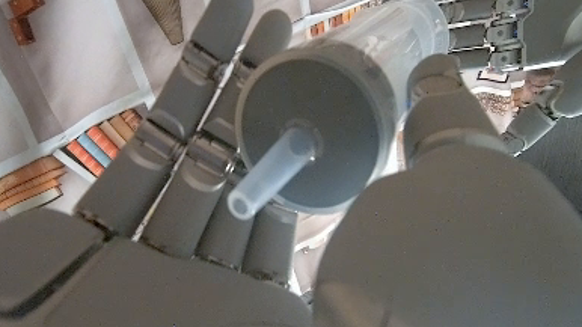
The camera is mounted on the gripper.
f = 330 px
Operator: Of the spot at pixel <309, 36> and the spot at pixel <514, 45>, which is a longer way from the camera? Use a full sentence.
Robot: Of the two, the spot at pixel <309, 36> and the spot at pixel <514, 45>, the farther is the spot at pixel <309, 36>.
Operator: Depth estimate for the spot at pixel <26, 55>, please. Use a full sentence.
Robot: The distance from the camera to the spot at pixel <26, 55> is 44.7 cm.
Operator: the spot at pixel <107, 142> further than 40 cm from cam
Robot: yes
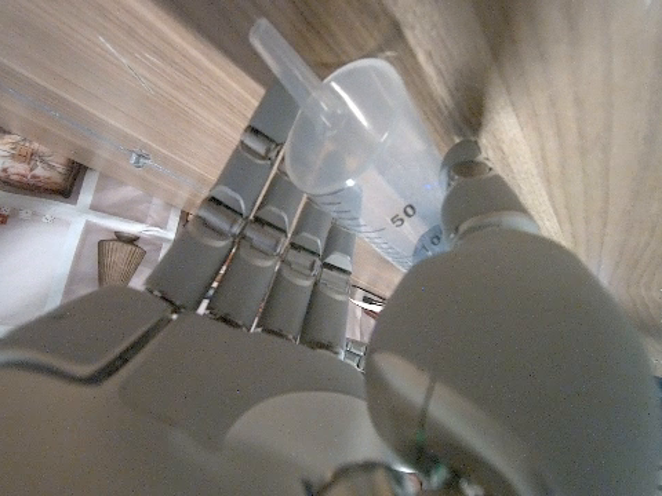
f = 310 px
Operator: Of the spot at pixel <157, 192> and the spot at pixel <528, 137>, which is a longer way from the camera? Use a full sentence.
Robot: Of the two, the spot at pixel <157, 192> and the spot at pixel <528, 137>, the farther is the spot at pixel <157, 192>.
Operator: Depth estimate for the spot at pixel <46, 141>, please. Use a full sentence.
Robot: The distance from the camera to the spot at pixel <46, 141> is 41.8 cm.
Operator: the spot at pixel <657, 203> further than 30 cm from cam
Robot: no
